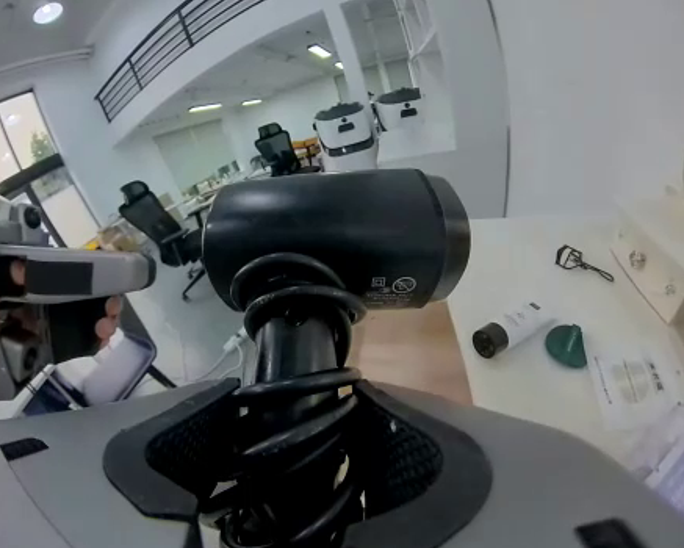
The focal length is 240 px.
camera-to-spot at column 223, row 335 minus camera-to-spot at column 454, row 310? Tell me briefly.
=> Looks like 3.6 feet.
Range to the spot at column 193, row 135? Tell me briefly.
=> Somewhere near 14.5 feet.
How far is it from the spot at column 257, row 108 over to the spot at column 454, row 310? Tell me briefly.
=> Close to 21.6 feet.
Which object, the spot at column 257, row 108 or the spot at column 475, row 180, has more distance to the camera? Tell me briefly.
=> The spot at column 257, row 108 is the farther one.
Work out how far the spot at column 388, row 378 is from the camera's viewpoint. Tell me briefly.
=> Its depth is about 1.3 feet.
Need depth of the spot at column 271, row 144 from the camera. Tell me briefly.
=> Roughly 8.7 feet from the viewpoint.
